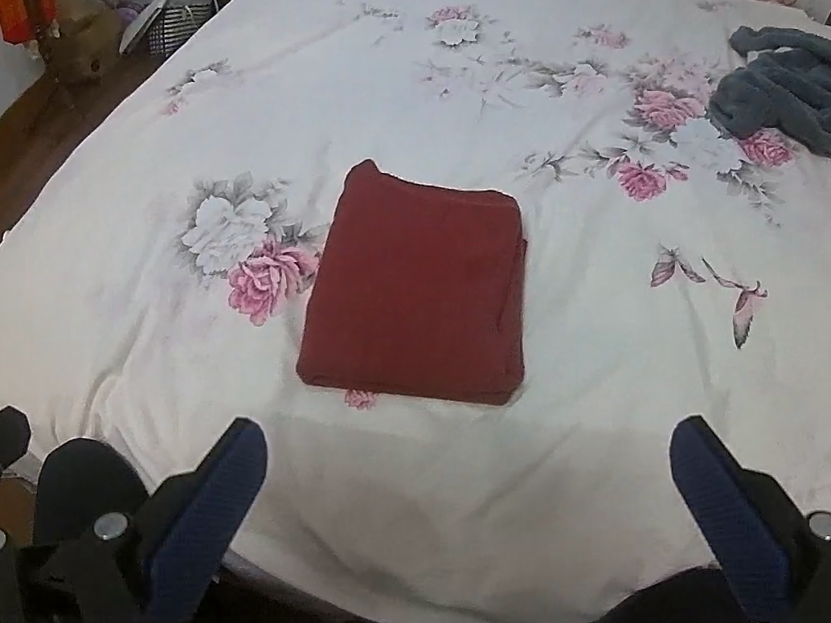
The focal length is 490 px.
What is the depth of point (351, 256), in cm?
56.4
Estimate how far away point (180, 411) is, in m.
0.456
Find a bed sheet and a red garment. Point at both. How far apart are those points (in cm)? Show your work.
Bed sheet: pixel (138, 313), depth ~ 51.3 cm
Red garment: pixel (415, 295), depth ~ 54.0 cm
Offset in the image plane ~ 35.7 cm
Depth offset = 54.0 - 51.3 = 2.7 cm
Total distance = sqrt(offset in the image plane**2 + depth offset**2) = sqrt(35.7**2 + 2.7**2) = 35.8 cm
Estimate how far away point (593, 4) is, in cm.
113.8
